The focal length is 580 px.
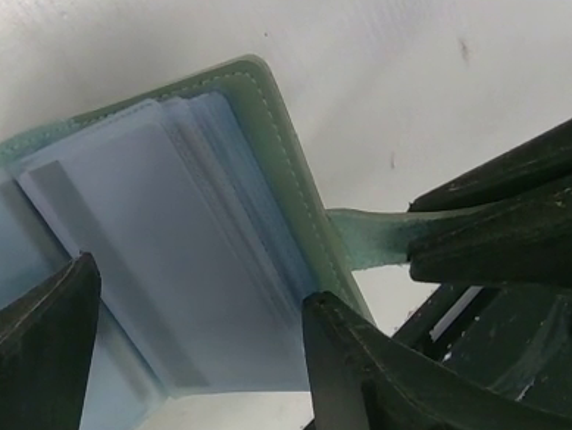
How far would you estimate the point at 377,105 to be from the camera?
239 mm

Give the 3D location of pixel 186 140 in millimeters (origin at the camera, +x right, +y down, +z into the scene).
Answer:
(-24, -17, 134)

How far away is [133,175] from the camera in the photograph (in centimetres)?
14.3

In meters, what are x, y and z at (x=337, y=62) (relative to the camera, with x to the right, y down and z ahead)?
(0.019, -0.058, 0.225)

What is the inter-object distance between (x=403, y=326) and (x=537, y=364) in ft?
0.37

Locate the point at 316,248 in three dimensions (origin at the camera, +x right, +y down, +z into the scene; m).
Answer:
(0.007, 0.008, 0.145)

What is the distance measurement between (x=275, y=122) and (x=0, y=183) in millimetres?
80

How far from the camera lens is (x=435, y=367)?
96 millimetres

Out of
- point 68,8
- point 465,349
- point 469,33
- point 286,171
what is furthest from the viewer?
point 465,349

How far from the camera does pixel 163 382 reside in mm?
185

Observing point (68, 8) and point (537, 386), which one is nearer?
point (68, 8)

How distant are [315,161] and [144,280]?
0.299ft

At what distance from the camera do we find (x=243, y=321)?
0.16 meters

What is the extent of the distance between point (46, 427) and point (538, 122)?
278mm

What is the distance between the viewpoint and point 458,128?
27.0 cm

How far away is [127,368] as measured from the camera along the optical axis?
0.18 m

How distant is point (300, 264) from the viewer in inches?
5.80

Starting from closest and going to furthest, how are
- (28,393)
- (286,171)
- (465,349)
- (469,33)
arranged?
(28,393) → (286,171) → (469,33) → (465,349)

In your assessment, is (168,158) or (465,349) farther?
(465,349)

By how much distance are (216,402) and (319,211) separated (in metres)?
0.11

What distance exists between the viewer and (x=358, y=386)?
3.61 inches

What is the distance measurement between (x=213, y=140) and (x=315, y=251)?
0.123 ft

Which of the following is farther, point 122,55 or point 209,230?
point 122,55
